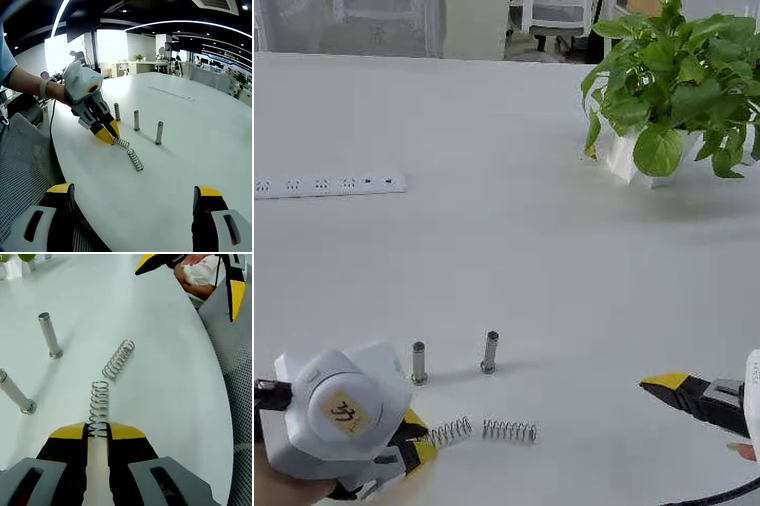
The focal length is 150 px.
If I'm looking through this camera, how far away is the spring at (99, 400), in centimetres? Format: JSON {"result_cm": 14.4}
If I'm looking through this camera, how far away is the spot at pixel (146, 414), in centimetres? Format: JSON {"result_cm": 14.2}
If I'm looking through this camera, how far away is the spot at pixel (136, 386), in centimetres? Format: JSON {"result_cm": 15.8}
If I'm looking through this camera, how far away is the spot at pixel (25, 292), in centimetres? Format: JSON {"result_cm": 26.9}
